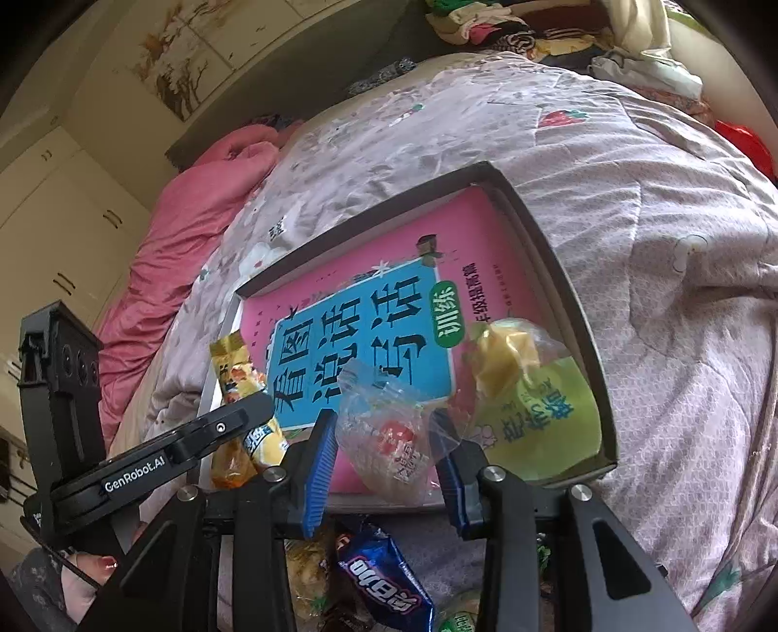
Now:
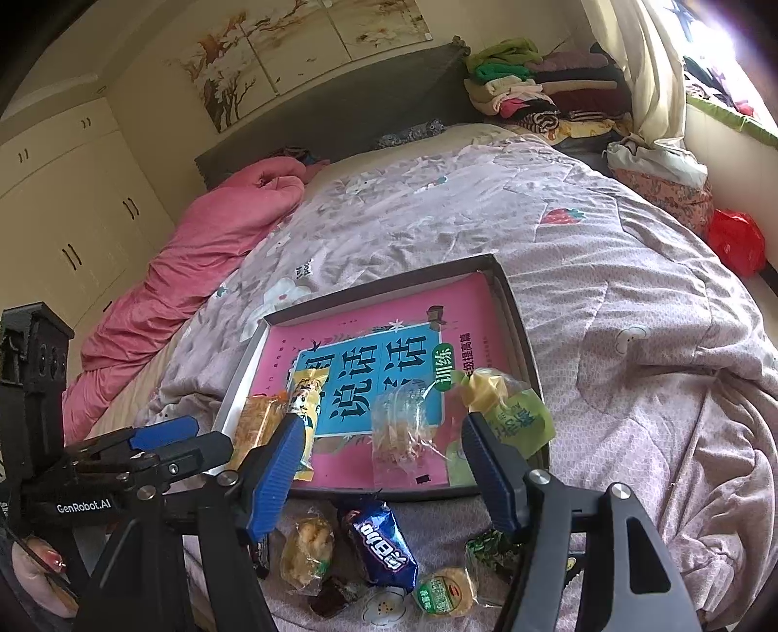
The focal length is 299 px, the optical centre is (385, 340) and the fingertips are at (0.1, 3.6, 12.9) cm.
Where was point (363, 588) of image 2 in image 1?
[374, 621]
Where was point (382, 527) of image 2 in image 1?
[379, 561]
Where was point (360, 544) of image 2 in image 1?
[353, 584]
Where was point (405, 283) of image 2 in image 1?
[386, 214]
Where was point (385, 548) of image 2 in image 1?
[386, 589]
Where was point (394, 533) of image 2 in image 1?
[397, 565]
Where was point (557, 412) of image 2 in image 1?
[609, 361]
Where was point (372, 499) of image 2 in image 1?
[361, 524]
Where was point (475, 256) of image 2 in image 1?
[467, 167]
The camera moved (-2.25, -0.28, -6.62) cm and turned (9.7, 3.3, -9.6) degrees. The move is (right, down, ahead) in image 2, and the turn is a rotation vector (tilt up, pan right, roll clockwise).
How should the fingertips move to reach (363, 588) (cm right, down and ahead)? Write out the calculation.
In image 1: (374, 621)
Lens distortion: too large to triangulate
Depth ≈ 15.1 cm
Right of the camera ≈ -1.5 cm
Down from the camera ≈ 17.0 cm
From the fingertips = (right, down, depth) − fingertips = (-1.5, 17.0, 15.1) − (0.1, 3.6, 12.9) = (-1.6, 13.4, 2.2) cm
Between the fingers? no
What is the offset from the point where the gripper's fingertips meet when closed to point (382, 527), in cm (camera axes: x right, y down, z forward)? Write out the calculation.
In image 1: (379, 561)
Lens distortion: too large to triangulate
Depth ≈ 14.7 cm
Right of the camera ≈ -0.2 cm
Down from the camera ≈ 10.7 cm
From the fingertips = (right, down, depth) − fingertips = (-0.2, 10.7, 14.7) − (0.1, 3.6, 12.9) = (-0.3, 7.1, 1.8) cm
Between the fingers? no
